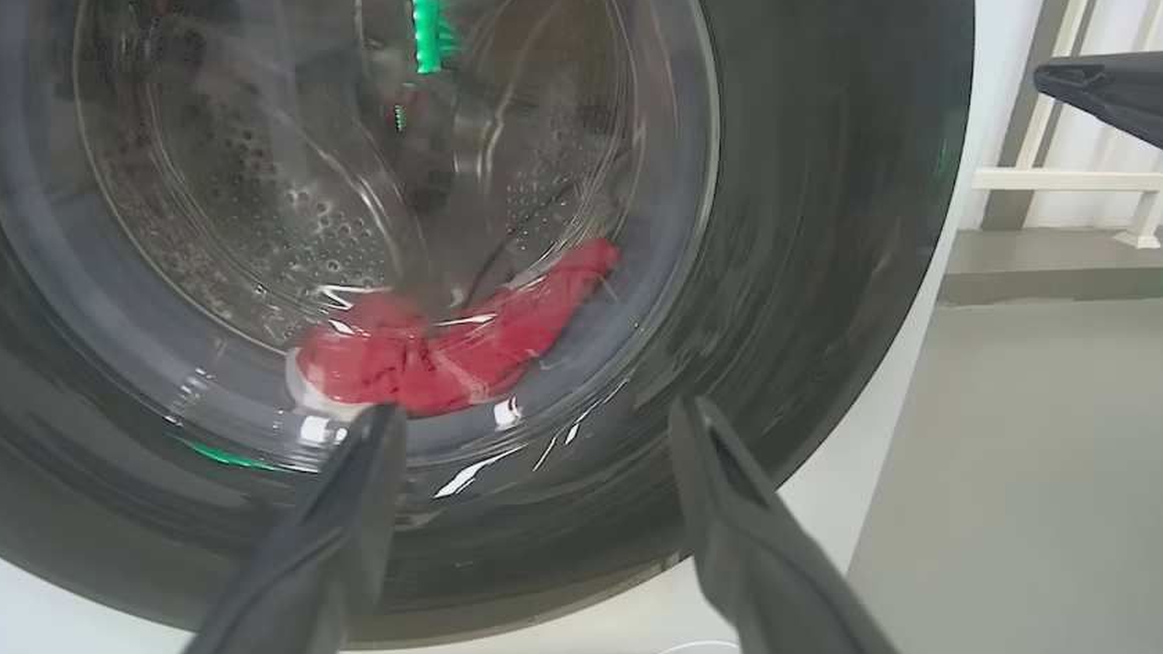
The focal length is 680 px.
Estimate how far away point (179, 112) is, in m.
0.332
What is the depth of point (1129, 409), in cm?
104.8
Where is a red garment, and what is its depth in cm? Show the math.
Location: (373, 359)
Opposite edges: (301, 379), (571, 313)
Apparent size = sqrt((571 - 301)^2 + (379 - 313)^2) = 278 px
True size: about 16.2 cm
Depth = focal length * true size / apparent size = 680 * 16.2 / 278 = 39.6 cm
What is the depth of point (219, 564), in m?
0.336
